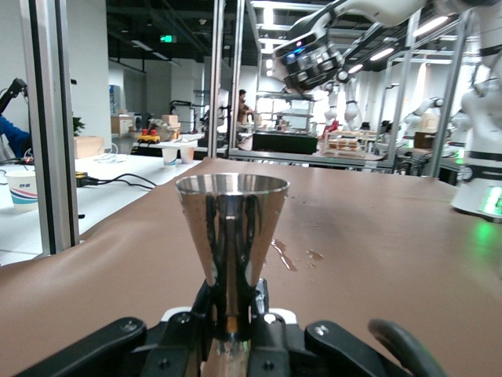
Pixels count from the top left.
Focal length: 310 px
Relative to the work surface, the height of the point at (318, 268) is 0.0 cm.
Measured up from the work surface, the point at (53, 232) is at 4.6 cm.
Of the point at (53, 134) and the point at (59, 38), the point at (53, 134) is lower.
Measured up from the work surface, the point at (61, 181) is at 12.7 cm.
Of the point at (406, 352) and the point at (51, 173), the point at (406, 352) is higher.
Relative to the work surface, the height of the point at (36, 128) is 20.5 cm.
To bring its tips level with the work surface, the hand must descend 14.0 cm.
